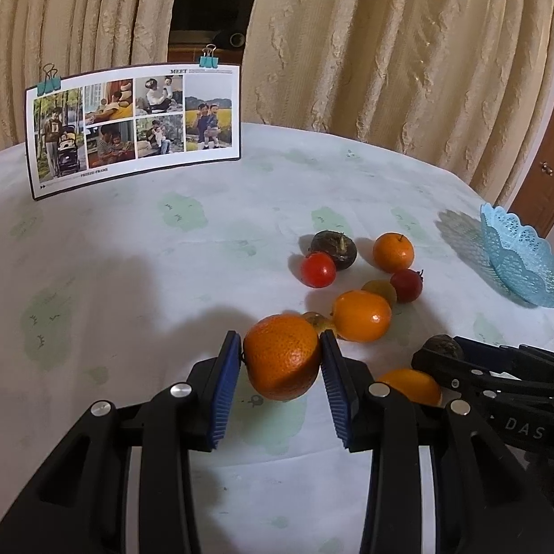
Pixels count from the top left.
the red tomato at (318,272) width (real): 0.03 m.
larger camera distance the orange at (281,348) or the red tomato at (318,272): The red tomato.
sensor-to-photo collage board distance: 0.26 m.
